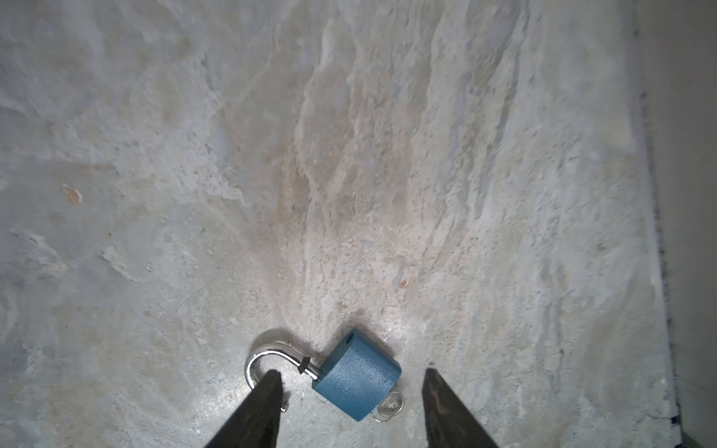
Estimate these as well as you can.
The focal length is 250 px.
From the tips of the fingers, how far is it to the small blue metal padlock @ (357, 377)?
=> 2.7 inches
